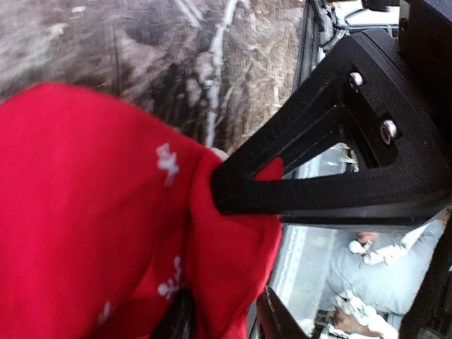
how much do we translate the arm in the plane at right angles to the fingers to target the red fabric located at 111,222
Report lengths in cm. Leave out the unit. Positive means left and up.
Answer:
[3.0, 4.8]
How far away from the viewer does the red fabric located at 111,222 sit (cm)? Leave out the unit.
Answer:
5.7
